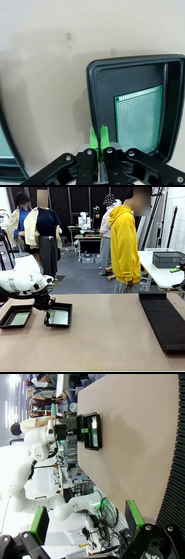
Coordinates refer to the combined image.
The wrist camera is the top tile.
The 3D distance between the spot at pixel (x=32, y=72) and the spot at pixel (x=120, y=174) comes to 14.4 centimetres.
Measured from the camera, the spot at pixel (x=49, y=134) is 18.0 centimetres away.
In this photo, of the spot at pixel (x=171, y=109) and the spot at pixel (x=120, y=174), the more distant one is the spot at pixel (x=171, y=109).
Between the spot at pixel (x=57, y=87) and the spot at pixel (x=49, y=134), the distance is 6.7 centimetres.
